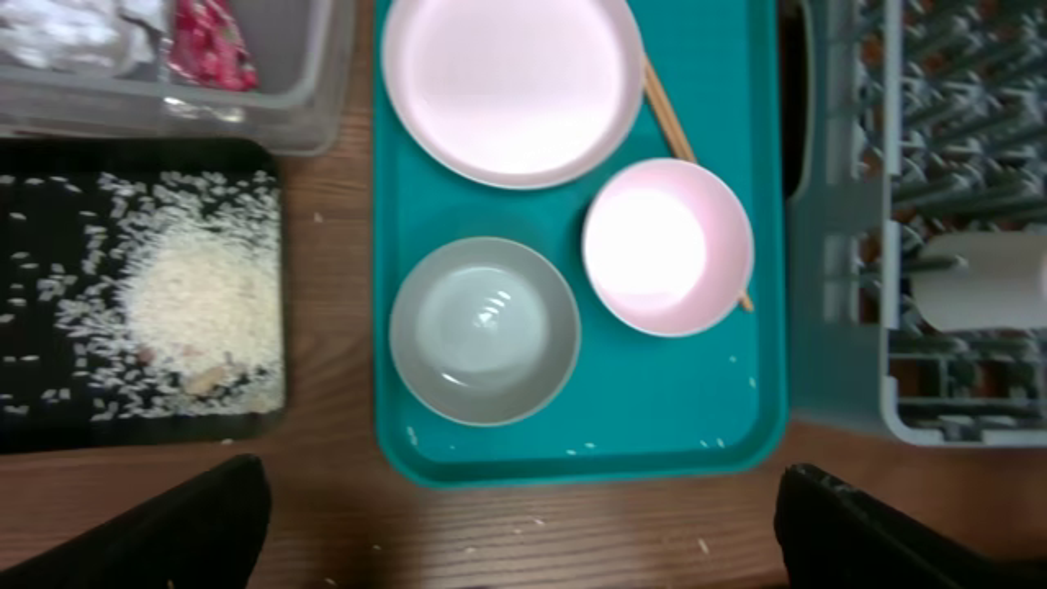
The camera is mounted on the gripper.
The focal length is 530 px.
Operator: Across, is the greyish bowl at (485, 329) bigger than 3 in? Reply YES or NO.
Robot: YES
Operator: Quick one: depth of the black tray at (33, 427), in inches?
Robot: 13.4 in
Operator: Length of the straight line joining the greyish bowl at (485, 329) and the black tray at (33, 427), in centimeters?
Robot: 29.9 cm
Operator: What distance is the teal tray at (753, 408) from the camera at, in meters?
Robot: 0.411 m
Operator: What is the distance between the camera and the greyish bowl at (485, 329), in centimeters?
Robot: 37.8 cm
